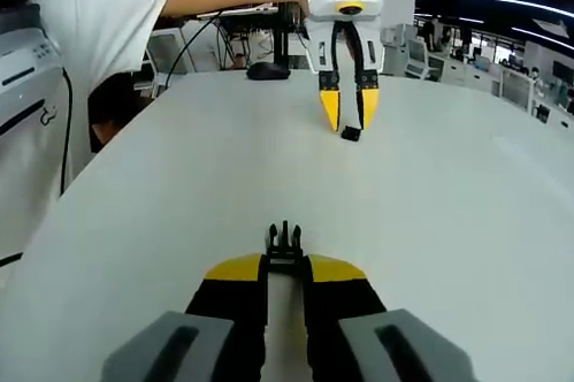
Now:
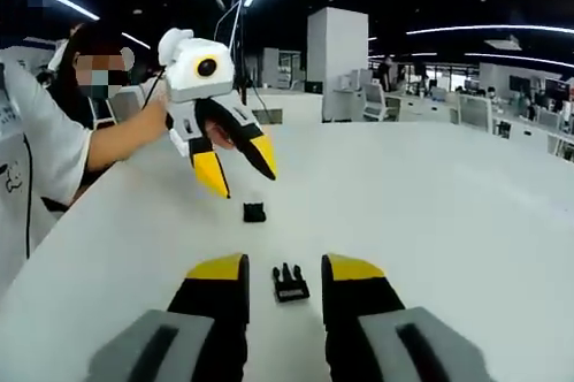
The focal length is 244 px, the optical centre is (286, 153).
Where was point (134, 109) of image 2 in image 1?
[173, 52]
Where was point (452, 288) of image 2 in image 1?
[472, 260]
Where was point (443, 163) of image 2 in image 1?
[480, 133]
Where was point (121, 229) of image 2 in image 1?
[156, 166]
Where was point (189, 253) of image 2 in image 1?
[223, 190]
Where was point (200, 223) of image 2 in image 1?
[237, 161]
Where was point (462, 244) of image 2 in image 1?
[488, 218]
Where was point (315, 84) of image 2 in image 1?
hidden
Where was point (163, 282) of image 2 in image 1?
[196, 218]
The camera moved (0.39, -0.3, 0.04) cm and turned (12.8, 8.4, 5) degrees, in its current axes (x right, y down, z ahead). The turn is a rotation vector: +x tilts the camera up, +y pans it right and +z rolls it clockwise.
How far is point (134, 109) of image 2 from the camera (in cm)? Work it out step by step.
In image 1: (173, 52)
Lens distortion: too large to triangulate
Depth by eye ≈ 119.0 cm
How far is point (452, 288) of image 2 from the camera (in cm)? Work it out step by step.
In image 1: (472, 260)
Lens distortion: too large to triangulate
Depth by eye ≈ 12.0 cm
